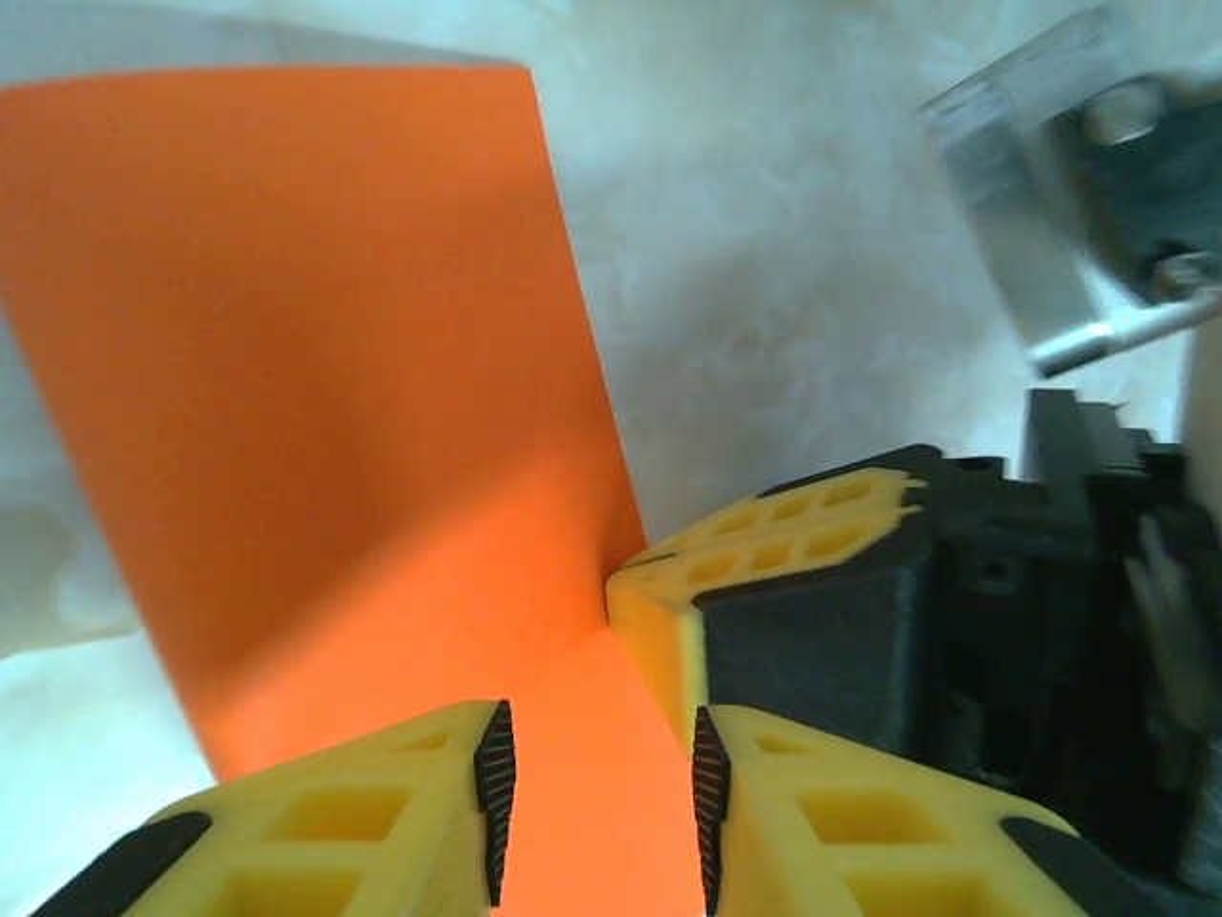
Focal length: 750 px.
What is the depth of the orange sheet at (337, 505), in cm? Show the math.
Real span ≈ 9.2 cm
Edges: (119, 559), (616, 437)
Span in pixels = √((616 − 119)² + (559 − 437)²) = 512 px
Distance = focal length × real span ÷ span in pixels = 750 × 9.2 ÷ 512 = 13.5 cm
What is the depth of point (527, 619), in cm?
15.3
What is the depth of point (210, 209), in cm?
11.6
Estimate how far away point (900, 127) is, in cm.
18.9
